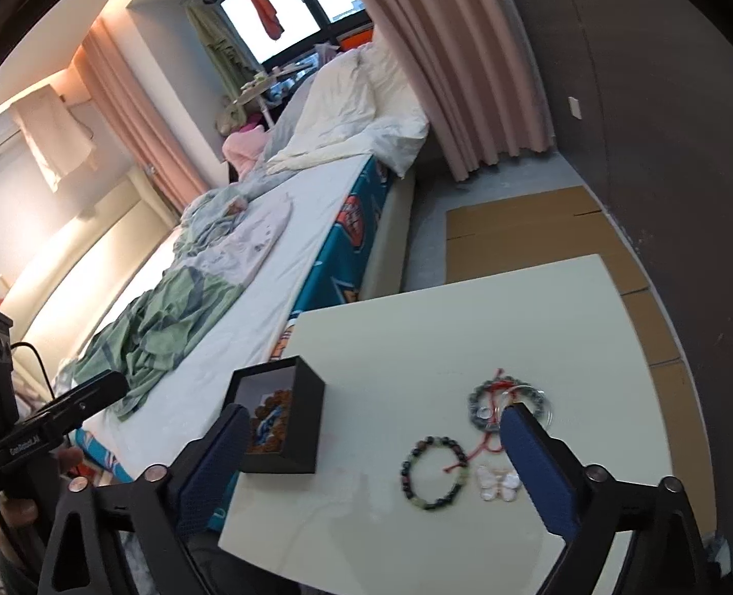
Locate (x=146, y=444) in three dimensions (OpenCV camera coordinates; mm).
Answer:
(-408, 260, 427)

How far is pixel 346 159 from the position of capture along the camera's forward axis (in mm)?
1089

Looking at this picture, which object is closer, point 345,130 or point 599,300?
point 599,300

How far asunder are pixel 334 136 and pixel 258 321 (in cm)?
97.8

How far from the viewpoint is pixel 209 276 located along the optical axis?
0.696 m

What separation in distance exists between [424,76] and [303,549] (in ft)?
5.207

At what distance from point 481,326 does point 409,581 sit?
10.33 inches

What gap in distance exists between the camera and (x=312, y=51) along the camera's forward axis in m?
1.973

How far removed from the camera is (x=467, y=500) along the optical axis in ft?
0.671

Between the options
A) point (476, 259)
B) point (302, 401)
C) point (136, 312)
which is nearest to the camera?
point (302, 401)

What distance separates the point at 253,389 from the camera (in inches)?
14.68

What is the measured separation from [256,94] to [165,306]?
5.384 feet

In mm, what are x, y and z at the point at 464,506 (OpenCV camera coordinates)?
(78, 164, 201)

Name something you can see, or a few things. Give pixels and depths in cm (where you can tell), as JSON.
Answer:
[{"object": "dark beaded bracelet", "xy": [432, 473]}, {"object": "white table", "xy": [549, 325], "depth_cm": 28.3}]

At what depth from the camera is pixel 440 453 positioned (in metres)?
0.246

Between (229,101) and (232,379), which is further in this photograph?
(229,101)

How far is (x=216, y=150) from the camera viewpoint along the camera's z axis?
1883 mm

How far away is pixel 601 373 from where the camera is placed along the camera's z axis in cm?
21.9
